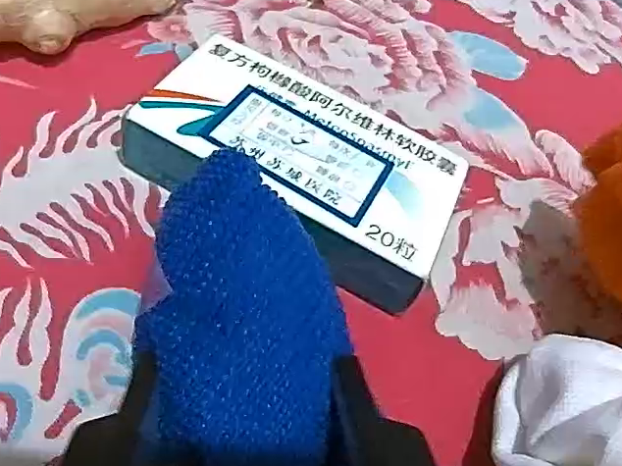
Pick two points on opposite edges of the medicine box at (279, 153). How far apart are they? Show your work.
Physical size ~ 8.8 cm
Opposite edges: (157, 85), (441, 245)
Size in the image = sqrt((441 - 157)**2 + (245 - 85)**2) = 326 px
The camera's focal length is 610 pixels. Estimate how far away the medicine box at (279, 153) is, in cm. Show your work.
Depth = focal length * physical size / size in the image = 610 * 8.8 / 326 = 16.5 cm
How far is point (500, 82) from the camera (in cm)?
23.9
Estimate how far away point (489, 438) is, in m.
0.14
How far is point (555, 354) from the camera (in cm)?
13.4
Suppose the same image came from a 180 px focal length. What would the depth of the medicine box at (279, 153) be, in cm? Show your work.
Depth = focal length * physical size / size in the image = 180 * 8.8 / 326 = 4.9 cm
